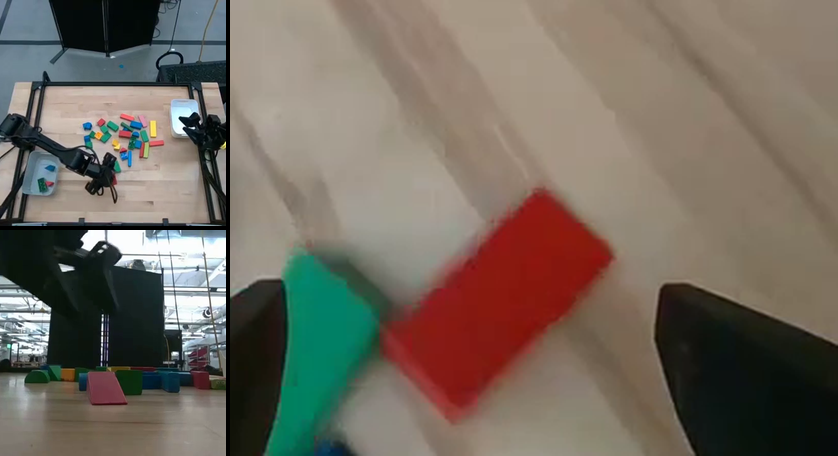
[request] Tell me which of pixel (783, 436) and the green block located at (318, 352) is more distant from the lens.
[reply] The green block located at (318, 352)
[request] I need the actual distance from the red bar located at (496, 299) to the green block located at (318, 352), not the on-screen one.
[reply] 4.9 cm
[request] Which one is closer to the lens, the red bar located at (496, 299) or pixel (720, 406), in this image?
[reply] Pixel (720, 406)
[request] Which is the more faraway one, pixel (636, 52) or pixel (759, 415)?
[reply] Pixel (636, 52)
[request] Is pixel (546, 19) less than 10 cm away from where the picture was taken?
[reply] No
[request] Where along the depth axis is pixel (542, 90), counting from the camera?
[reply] 18.8 cm
